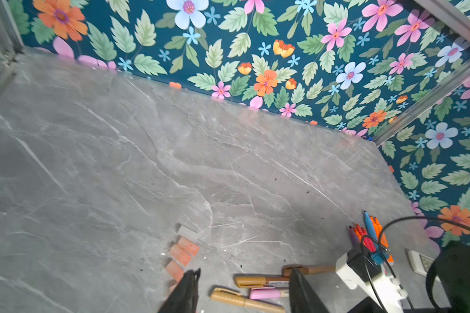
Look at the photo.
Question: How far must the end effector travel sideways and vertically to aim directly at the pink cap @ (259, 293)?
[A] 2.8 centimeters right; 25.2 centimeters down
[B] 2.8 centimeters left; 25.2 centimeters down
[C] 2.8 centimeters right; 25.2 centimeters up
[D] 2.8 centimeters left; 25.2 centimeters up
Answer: A

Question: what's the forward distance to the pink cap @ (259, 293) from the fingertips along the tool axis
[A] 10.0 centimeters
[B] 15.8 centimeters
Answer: B

